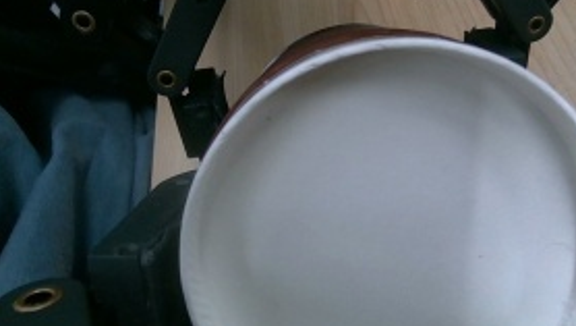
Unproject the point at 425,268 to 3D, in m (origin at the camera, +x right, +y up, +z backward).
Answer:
(0.022, -0.017, -0.071)

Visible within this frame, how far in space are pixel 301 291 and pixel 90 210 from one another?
18.8cm

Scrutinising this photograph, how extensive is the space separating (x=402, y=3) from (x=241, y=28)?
9.8 cm

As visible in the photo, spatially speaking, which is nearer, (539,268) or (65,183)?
(539,268)

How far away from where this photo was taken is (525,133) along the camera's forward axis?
0.064 meters

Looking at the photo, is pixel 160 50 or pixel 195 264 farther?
pixel 160 50

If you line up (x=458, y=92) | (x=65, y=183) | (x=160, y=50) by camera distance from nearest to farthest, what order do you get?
(x=458, y=92), (x=160, y=50), (x=65, y=183)

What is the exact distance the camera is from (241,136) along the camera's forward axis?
0.223 feet

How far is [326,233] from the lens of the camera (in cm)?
7.1

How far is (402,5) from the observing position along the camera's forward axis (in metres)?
0.248

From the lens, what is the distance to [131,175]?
0.252 m

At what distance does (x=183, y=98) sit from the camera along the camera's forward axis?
0.124m

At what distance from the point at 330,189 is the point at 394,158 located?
0.036 feet

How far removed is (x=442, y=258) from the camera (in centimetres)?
7.0

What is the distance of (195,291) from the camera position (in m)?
0.072

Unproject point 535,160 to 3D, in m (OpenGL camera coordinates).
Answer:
(0.038, 0.000, -0.065)

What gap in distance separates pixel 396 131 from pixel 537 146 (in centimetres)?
2.2

